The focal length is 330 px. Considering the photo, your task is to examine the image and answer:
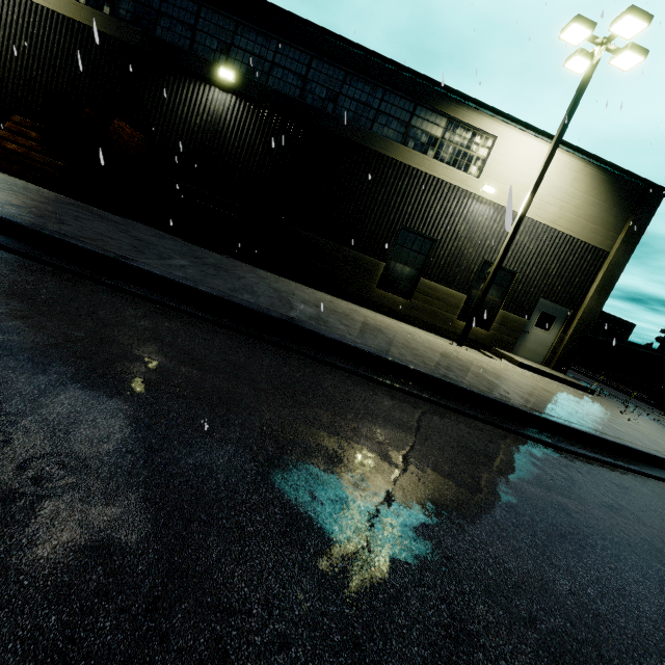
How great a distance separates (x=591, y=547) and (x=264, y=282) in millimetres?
6650

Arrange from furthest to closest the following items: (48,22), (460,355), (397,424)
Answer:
(48,22) > (460,355) > (397,424)

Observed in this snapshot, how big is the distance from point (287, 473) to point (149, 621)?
971 mm

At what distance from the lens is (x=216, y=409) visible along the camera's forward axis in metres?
2.31

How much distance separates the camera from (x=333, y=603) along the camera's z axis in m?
1.32

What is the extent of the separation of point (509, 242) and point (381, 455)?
1066 cm

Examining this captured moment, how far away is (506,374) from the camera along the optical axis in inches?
337

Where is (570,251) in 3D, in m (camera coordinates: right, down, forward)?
(9.19, -3.10, 12.82)

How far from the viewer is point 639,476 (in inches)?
198

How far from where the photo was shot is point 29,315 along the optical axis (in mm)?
2602

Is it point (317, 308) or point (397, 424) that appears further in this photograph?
point (317, 308)

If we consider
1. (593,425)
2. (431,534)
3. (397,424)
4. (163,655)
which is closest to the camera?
(163,655)

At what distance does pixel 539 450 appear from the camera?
432cm

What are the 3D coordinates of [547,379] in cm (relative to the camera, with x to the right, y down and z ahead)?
(727, 160, 1127)

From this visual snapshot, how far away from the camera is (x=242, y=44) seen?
1114cm

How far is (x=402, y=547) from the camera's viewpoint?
1750mm

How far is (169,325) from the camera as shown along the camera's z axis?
351 cm

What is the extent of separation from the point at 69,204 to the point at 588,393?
54.9 ft

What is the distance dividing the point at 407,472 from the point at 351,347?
2.29 metres

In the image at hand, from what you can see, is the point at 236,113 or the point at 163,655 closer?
the point at 163,655

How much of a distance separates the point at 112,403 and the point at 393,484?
1.85 m

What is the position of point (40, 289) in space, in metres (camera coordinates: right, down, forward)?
(-2.77, -0.41, 3.15)

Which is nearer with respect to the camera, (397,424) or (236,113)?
(397,424)
